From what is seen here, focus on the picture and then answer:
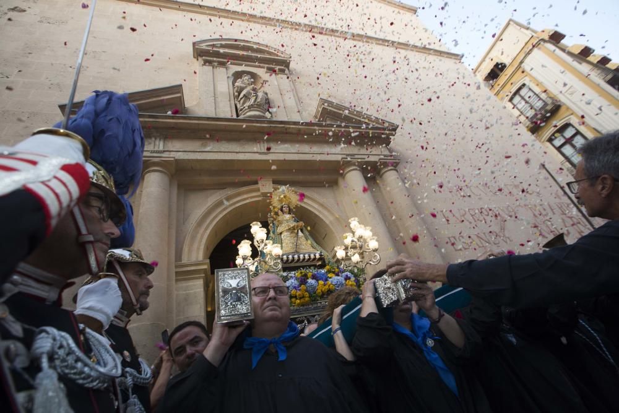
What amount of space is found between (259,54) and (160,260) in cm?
831

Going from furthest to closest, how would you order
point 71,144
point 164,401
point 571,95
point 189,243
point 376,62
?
point 571,95, point 376,62, point 189,243, point 164,401, point 71,144

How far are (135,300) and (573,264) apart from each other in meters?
3.08

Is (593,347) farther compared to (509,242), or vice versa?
(509,242)

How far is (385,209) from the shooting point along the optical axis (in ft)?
24.7

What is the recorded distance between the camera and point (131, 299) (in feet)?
7.42

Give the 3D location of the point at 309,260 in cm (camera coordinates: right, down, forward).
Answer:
(-1, 114, 604)

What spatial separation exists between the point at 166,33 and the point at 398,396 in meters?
12.4

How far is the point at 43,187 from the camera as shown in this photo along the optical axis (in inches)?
28.0

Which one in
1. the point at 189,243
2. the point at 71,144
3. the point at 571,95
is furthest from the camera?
the point at 571,95

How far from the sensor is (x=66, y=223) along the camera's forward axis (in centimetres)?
113

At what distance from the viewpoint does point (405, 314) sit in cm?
256

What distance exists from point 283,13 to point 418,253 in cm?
1258

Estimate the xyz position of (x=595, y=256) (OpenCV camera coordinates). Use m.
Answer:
(1.72, 0.30, 1.70)

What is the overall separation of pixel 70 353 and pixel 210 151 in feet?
19.9

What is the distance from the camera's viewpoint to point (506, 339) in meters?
2.54

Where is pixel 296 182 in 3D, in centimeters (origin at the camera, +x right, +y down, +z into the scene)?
(-36, -63, 759)

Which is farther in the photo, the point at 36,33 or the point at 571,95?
the point at 571,95

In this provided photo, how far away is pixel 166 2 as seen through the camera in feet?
35.5

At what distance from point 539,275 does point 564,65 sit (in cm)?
2208

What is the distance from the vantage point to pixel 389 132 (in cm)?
830

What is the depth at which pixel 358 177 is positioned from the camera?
24.3ft

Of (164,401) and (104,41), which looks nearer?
(164,401)
